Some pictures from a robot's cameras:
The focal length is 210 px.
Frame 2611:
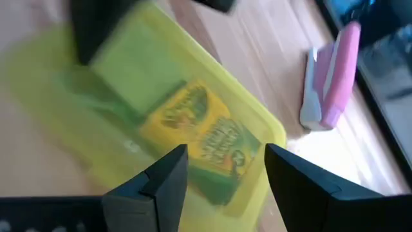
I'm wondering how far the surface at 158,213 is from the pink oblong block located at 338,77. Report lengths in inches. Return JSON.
{"estimate_in": 12.8}
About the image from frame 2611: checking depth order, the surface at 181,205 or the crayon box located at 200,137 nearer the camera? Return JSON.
{"estimate": "surface at 181,205"}
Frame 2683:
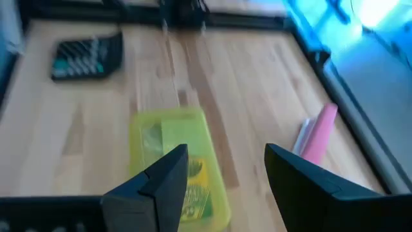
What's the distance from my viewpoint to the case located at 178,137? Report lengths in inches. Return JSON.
{"estimate_in": 15.8}
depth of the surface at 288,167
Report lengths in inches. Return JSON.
{"estimate_in": 3.1}
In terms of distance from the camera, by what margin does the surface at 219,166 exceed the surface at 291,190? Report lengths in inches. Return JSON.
{"estimate_in": 12.7}
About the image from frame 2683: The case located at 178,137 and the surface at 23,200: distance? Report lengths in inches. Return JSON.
{"estimate_in": 14.5}
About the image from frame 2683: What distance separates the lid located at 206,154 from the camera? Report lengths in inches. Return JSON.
{"estimate_in": 15.8}
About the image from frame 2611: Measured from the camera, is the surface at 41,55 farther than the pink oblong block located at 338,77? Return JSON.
{"estimate": false}
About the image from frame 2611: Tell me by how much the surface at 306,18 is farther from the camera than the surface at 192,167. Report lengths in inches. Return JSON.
{"estimate_in": 9.1}
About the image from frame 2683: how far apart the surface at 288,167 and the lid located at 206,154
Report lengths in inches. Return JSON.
{"estimate_in": 13.0}
